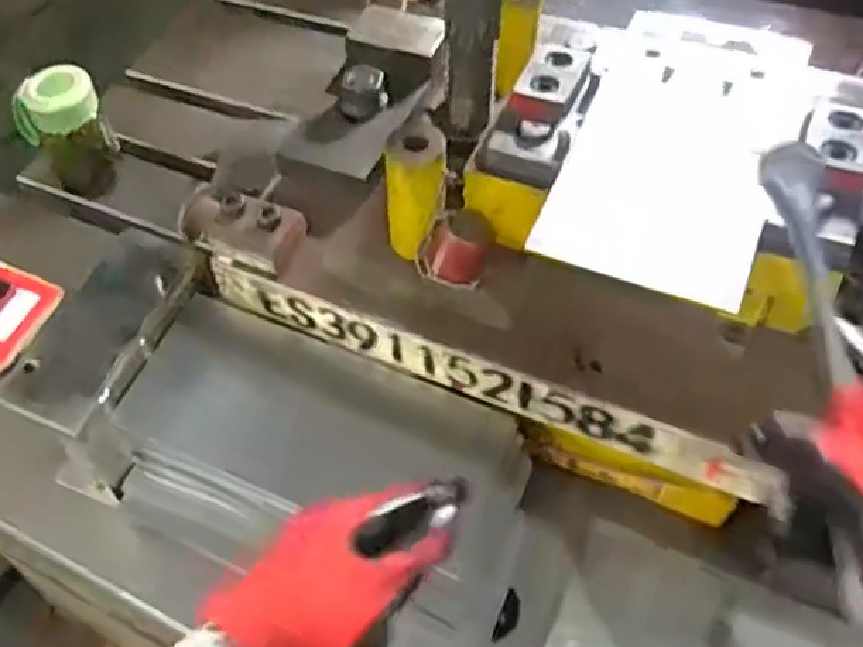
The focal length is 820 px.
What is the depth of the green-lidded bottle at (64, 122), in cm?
83.3
